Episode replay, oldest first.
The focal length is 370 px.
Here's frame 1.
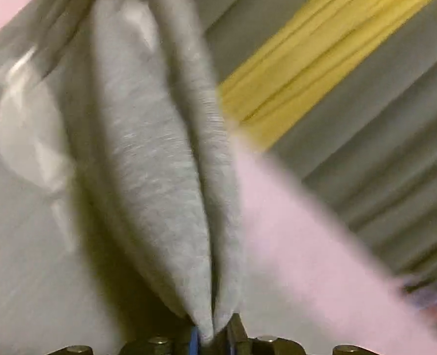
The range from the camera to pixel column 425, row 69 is 4 feet.
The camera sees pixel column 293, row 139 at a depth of 4 feet.
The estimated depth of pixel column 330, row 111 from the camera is 4 feet.
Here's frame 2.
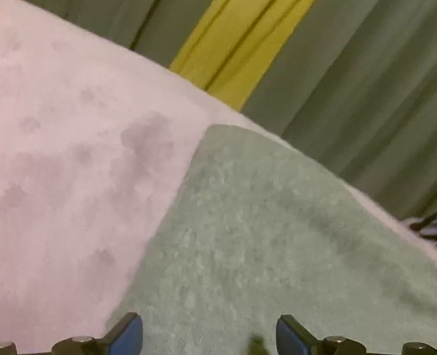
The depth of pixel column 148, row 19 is 4 feet.
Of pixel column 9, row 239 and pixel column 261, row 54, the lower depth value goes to pixel column 9, row 239.
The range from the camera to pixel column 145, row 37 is 4 feet.
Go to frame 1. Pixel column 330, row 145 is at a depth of 4 feet.
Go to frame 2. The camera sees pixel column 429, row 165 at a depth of 4 feet.
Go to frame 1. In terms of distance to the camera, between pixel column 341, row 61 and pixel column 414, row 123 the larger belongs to pixel column 414, row 123.
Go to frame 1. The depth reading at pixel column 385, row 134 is 4 feet.
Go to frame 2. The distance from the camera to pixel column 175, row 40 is 4 feet.
